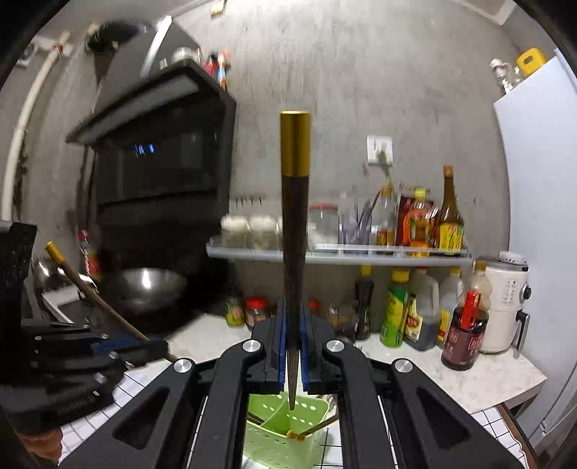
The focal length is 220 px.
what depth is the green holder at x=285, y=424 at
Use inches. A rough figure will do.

It's 10 inches away.

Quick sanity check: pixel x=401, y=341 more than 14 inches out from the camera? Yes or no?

yes

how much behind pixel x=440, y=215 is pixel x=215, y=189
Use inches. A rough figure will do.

Just about 7 inches.

